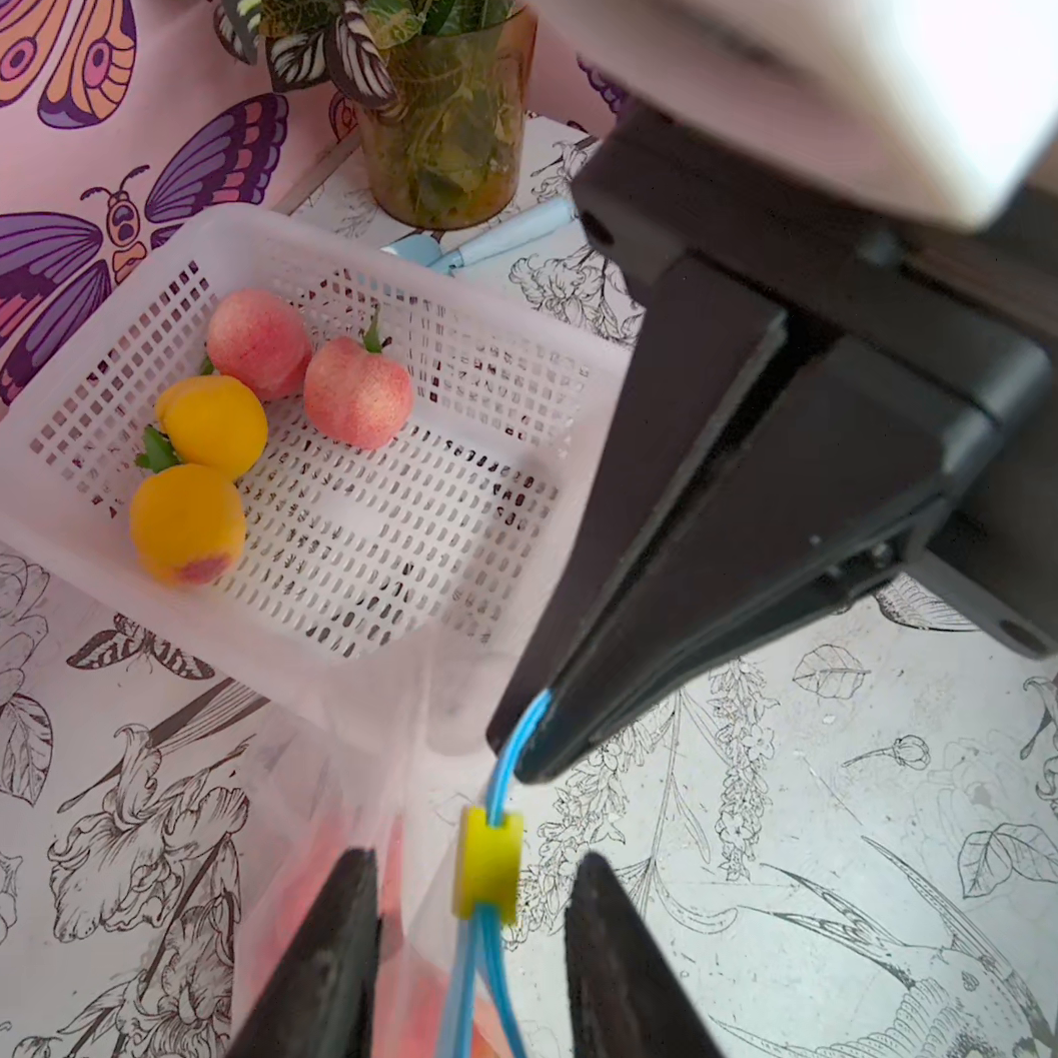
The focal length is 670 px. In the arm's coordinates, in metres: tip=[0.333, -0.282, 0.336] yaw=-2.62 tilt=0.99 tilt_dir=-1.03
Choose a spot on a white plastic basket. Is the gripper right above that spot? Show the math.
White plastic basket: pixel (410, 542)
Going straight down, the gripper lands at: (477, 889)
Offset right in the image ≈ -0.052 m
Offset up in the image ≈ 0.214 m
Image right, in the arm's axes = (cos(yaw), sin(yaw)) = (cos(-2.62), sin(-2.62)) = (-0.867, -0.498)
Image up, in the arm's axes = (-sin(yaw), cos(yaw)) = (0.498, -0.867)
Move = offset right · image right + offset up · image up = -0.052 · (-0.867, -0.498) + 0.214 · (0.498, -0.867) = (0.152, -0.160) m
Target = tip + move = (0.333, -0.282) + (0.152, -0.160) = (0.485, -0.442) m
Length of the move = √(0.152² + (-0.160)²) = 0.221 m
Lined up (within 0.02 m)? 0.221 ≥ 0.02, so no
